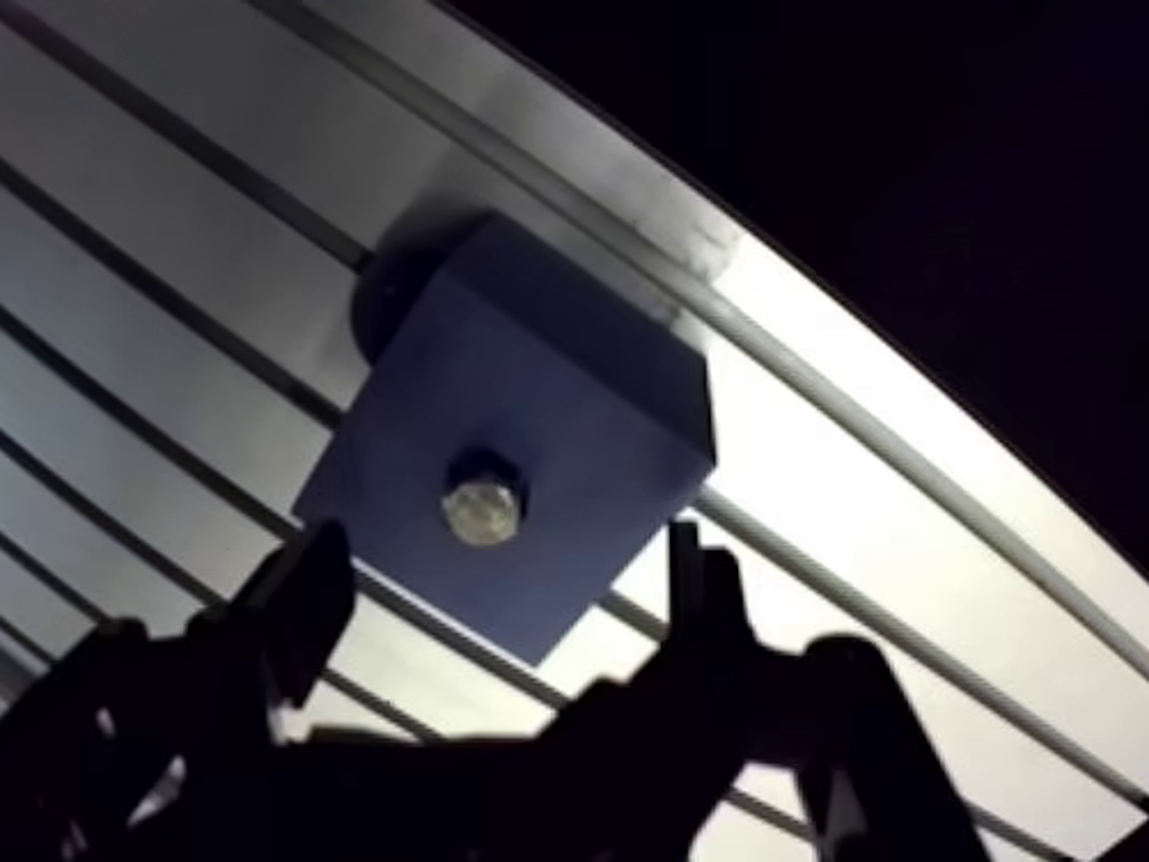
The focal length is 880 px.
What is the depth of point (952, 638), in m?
0.30
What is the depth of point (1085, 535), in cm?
28.1
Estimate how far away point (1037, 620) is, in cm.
29.6
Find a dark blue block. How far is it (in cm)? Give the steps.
Pixel: (528, 372)
Endpoints: (384, 354), (649, 535)
Apparent size = √((649 - 384)² + (535 - 354)²) = 321 px
Physical size ≈ 7.2 cm
Distance from the camera = focal length × physical size / apparent size = 880 × 7.2 / 321 = 19.7 cm
